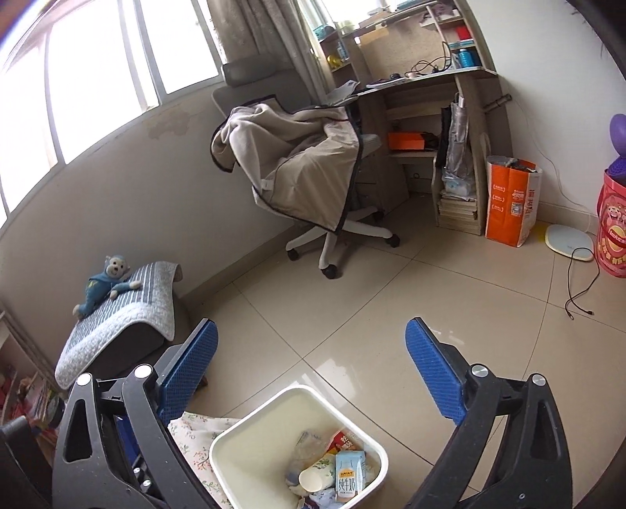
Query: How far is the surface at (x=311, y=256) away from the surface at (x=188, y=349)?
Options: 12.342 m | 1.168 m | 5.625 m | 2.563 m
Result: 1.168 m
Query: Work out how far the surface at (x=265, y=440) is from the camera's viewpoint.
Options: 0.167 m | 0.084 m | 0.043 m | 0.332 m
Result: 0.332 m
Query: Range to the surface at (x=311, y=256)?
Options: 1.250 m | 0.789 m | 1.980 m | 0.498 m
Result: 1.250 m
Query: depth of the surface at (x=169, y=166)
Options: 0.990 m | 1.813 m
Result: 0.990 m
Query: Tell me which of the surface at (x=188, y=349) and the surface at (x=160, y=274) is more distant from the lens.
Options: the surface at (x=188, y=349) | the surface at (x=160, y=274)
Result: the surface at (x=160, y=274)
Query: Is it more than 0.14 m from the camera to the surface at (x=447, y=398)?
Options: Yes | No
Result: No
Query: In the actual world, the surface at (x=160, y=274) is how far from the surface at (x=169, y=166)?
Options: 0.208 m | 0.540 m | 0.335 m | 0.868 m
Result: 0.540 m
